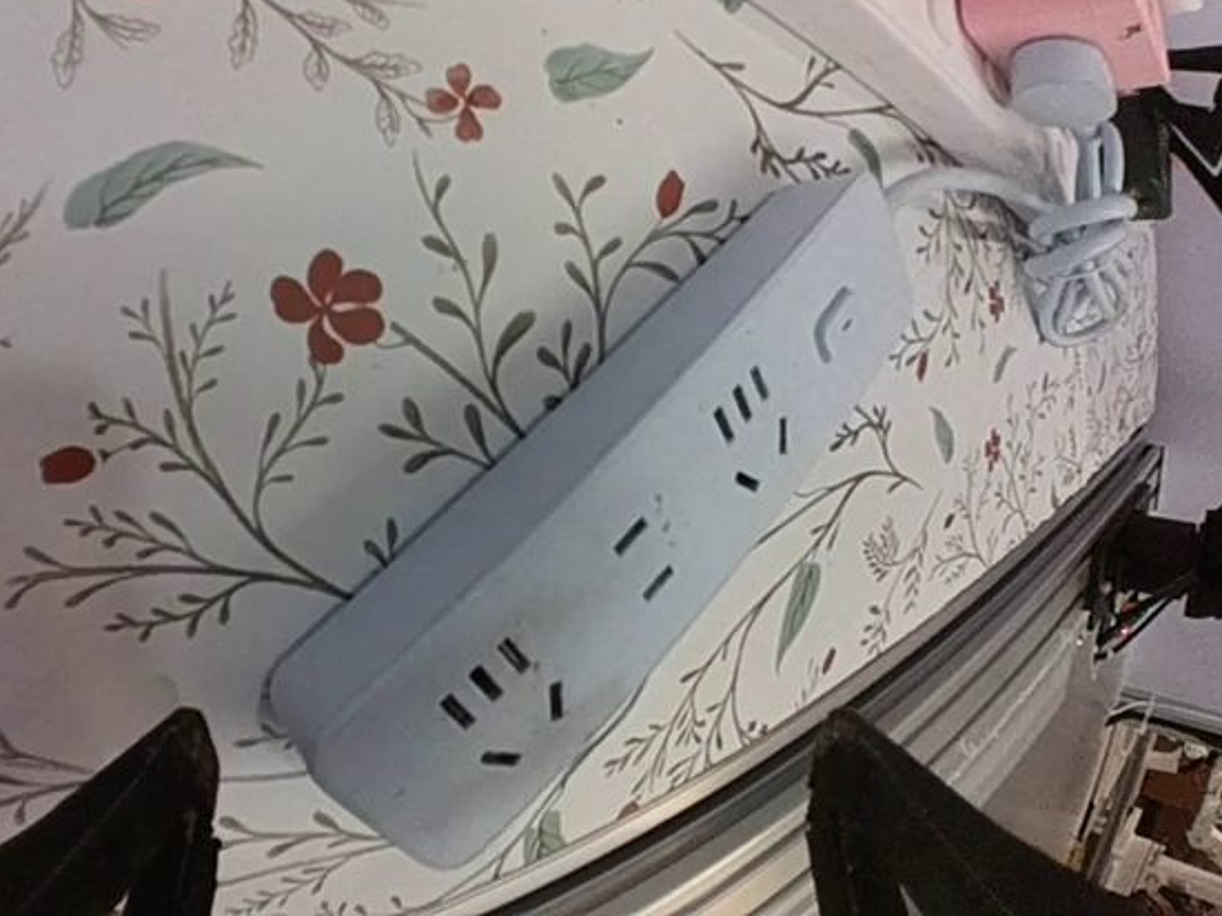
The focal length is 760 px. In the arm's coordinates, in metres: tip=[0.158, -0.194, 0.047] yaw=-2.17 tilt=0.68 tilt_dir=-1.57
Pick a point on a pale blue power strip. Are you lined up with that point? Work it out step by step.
Pale blue power strip: pixel (630, 520)
Spot straight below the gripper: (445, 707)
Offset right in the picture: about 0.036 m
Offset up in the picture: about 0.026 m
Picture right, in the arm's axes = (cos(yaw), sin(yaw)) = (cos(-2.17), sin(-2.17)) = (-0.564, -0.826)
Picture up, in the arm's axes = (-sin(yaw), cos(yaw)) = (0.826, -0.564)
Move = offset right * picture right + offset up * picture up = 0.036 * (-0.564, -0.826) + 0.026 * (0.826, -0.564) = (0.001, -0.044) m
New position = tip + move = (0.158, -0.194) + (0.001, -0.044) = (0.159, -0.238) m
Distance to move = sqrt(0.001^2 + (-0.044)^2) = 0.044 m
Lined up (within 0.02 m)? 0.044 >= 0.02, so no
